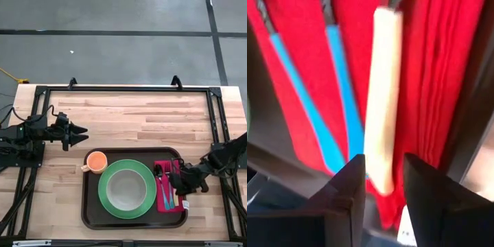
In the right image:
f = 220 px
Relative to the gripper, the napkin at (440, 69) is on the right.
